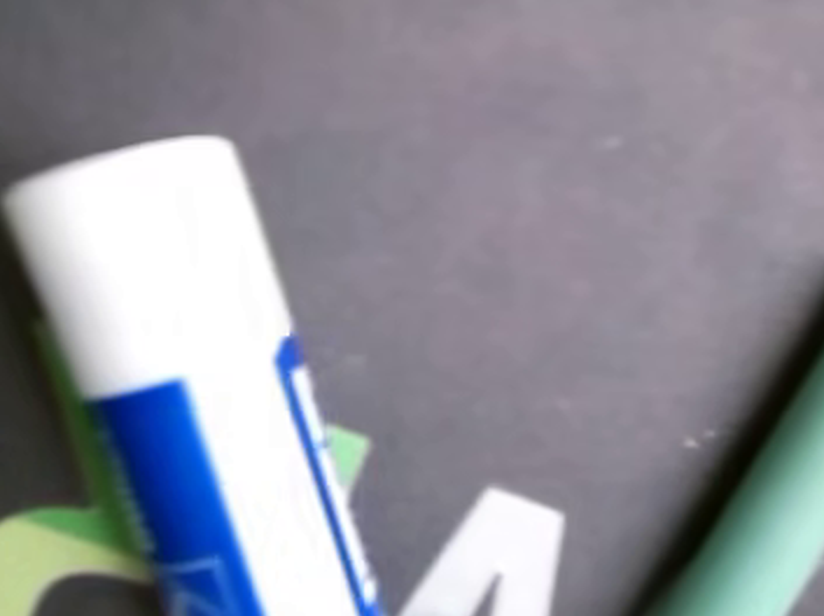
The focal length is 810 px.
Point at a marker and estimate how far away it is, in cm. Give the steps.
Location: (141, 239)
Opposite edges: (148, 552), (334, 478)
Span in pixels = √((334 - 148)² + (552 - 478)²) = 200 px
Physical span ≈ 1.6 cm
Depth = focal length · physical span / span in pixels = 810 · 1.6 / 200 = 6.5 cm
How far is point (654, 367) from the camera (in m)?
0.086
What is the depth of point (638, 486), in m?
0.087
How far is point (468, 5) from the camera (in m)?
0.080
